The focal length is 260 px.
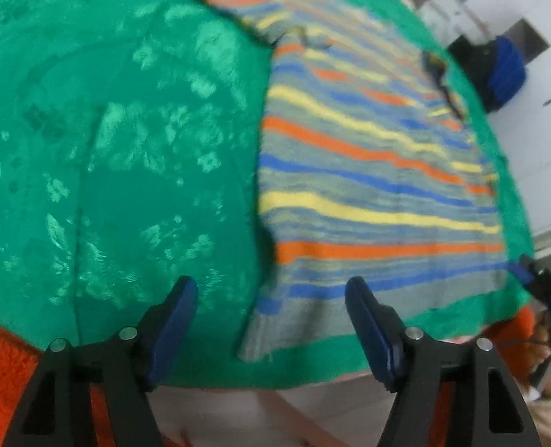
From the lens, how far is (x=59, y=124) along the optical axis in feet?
0.33

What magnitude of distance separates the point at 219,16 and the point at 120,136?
152 mm

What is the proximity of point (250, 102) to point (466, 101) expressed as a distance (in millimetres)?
559

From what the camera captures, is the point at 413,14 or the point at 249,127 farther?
the point at 413,14

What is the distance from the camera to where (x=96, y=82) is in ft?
0.38

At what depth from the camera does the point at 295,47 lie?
0.19 meters

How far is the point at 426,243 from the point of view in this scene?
19.4cm

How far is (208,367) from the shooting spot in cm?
11.7

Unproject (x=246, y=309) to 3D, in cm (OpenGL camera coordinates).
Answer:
(-1.5, -4.5, -13.0)

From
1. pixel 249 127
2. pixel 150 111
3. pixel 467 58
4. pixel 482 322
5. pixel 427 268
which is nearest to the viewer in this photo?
pixel 150 111

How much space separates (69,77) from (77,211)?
9.6 centimetres

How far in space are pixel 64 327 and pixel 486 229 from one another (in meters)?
0.43

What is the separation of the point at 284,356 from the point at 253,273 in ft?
0.17

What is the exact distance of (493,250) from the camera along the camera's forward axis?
0.27 m

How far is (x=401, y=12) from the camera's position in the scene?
1.653ft

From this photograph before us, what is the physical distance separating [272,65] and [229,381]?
0.714 ft

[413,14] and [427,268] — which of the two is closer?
[427,268]

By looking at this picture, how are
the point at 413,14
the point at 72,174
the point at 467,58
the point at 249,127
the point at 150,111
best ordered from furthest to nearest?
the point at 467,58, the point at 413,14, the point at 249,127, the point at 150,111, the point at 72,174

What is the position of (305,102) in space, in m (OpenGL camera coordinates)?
(0.022, 0.088, -0.174)

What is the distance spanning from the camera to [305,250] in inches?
5.75

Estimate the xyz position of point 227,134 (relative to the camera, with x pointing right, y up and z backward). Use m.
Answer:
(-0.028, 0.052, -0.145)

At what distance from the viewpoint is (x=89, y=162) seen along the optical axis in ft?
0.35

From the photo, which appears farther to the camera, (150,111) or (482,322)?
(482,322)
